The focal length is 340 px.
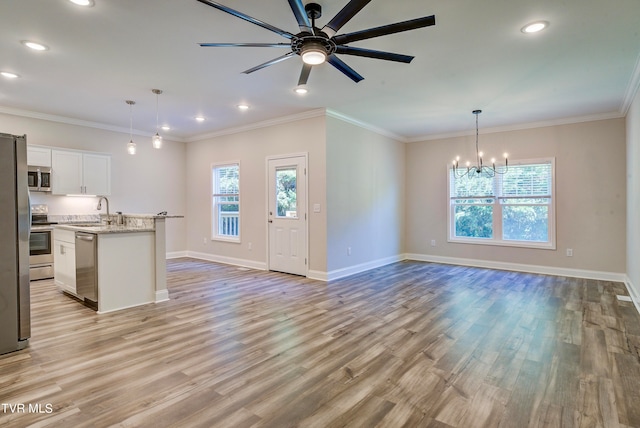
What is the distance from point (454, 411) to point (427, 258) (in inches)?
229

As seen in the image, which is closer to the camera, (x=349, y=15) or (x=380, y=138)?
(x=349, y=15)

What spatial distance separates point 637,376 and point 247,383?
9.22ft

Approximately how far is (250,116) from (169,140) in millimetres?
2851

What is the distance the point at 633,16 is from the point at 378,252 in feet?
16.3

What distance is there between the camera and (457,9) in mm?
2719

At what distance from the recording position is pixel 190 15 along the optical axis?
282 cm

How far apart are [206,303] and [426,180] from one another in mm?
5428

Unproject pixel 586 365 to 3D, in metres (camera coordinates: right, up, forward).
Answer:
(2.08, -1.18, 2.66)

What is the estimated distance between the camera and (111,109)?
18.5ft

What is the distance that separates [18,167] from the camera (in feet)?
9.70

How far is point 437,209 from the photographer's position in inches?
296

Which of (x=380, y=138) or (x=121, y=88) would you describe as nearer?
(x=121, y=88)

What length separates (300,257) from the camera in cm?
594

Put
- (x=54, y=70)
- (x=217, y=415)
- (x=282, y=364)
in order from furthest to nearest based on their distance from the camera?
(x=54, y=70) > (x=282, y=364) > (x=217, y=415)

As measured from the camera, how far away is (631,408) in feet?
6.85

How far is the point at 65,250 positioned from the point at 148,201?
296cm

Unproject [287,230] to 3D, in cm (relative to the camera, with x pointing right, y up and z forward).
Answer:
(-58, -30, 612)

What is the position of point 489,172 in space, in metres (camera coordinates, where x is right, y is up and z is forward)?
(3.38, 0.83, 6.80)

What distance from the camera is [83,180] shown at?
6.29 meters

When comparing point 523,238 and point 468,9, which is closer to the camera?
point 468,9

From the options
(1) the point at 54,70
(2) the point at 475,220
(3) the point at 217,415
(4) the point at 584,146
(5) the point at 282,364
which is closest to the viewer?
(3) the point at 217,415

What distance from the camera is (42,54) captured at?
3580 millimetres
